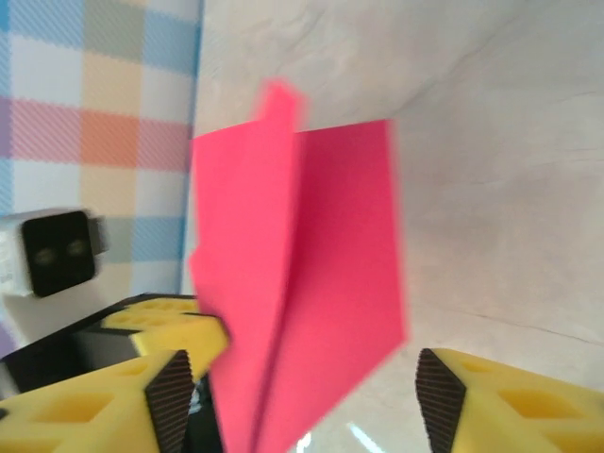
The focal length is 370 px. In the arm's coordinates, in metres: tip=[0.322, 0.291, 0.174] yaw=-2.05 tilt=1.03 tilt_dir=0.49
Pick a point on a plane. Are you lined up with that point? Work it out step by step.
Plane: pixel (321, 302)
Going straight down, the gripper lands at: (560, 302)
Error right in the picture: about -0.047 m
Error up in the picture: about 0.007 m
Picture right, in the arm's axes = (cos(yaw), sin(yaw)) = (cos(-2.05), sin(-2.05)) = (-0.461, -0.887)
Picture up, in the arm's axes = (-sin(yaw), cos(yaw)) = (0.887, -0.461)
Move = error right * picture right + error up * picture up = -0.047 * (-0.461, -0.887) + 0.007 * (0.887, -0.461) = (0.028, 0.038) m
Target = tip + move = (0.322, 0.291) + (0.028, 0.038) = (0.350, 0.329) m
Distance to move = sqrt(0.028^2 + 0.038^2) = 0.047 m
Lined up (within 0.02 m)? 0.047 >= 0.02, so no
